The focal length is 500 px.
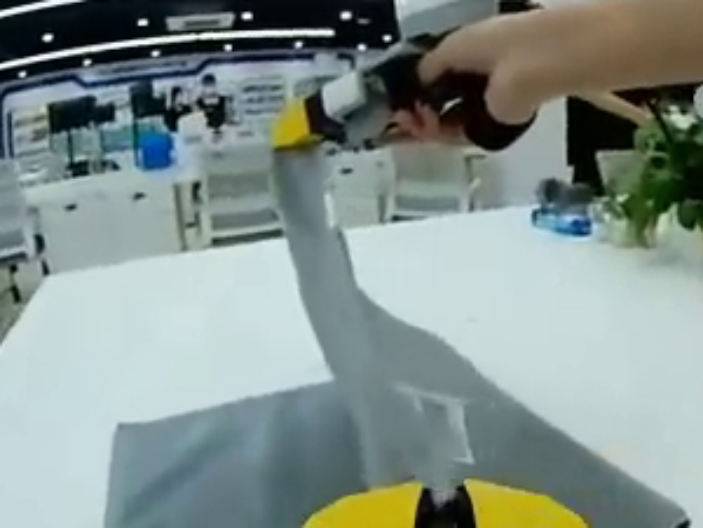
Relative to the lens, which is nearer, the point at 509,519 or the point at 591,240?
the point at 509,519

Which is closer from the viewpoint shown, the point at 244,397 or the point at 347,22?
the point at 244,397

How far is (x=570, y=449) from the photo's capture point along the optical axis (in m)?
0.376

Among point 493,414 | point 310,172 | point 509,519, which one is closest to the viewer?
point 509,519

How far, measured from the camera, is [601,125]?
1681mm

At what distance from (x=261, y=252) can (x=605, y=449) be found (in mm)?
821

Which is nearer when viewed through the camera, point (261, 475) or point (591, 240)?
point (261, 475)

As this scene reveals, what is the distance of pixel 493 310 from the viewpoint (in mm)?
683

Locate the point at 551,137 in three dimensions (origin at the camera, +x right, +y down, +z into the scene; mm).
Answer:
(1290, -843, 3007)

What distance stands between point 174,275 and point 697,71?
911mm

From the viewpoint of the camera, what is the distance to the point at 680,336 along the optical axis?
0.539 metres

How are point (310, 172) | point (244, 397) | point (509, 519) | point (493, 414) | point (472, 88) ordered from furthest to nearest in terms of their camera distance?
1. point (244, 397)
2. point (493, 414)
3. point (310, 172)
4. point (472, 88)
5. point (509, 519)

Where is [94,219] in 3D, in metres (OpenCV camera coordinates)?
(-1.440, -0.233, 2.491)

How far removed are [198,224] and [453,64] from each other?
275.0cm

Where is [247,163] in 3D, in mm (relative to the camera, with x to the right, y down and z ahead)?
(-625, -576, 2840)

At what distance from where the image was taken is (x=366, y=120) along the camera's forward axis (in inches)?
12.67

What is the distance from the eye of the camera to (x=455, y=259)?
0.938 meters

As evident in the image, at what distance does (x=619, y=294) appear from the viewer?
69.6cm

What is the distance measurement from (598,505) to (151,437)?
399 mm

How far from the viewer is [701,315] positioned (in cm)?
59.2

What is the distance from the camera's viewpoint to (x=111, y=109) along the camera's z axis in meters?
5.207

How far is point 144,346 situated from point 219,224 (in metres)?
2.193

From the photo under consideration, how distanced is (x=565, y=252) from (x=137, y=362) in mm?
803
